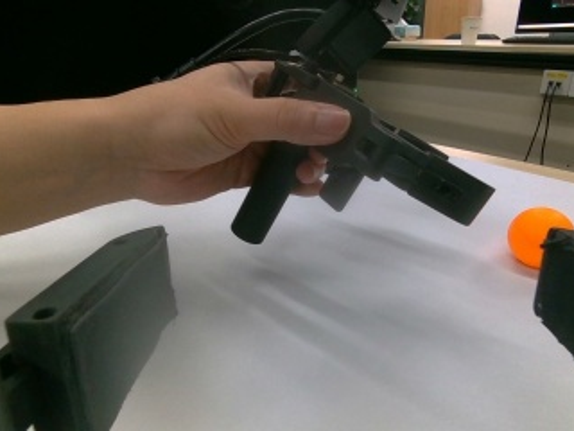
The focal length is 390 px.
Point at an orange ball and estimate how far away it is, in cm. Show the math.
Pixel: (531, 223)
Opposite edges: (515, 256), (555, 210)
Apparent size = √((555 - 515)² + (256 - 210)²) = 61 px
True size ≈ 3.8 cm
Distance from the camera = focal length × true size / apparent size = 390 × 3.8 / 61 = 24.3 cm
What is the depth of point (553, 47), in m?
1.259
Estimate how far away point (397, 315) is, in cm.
22.1
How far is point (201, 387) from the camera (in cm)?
18.0
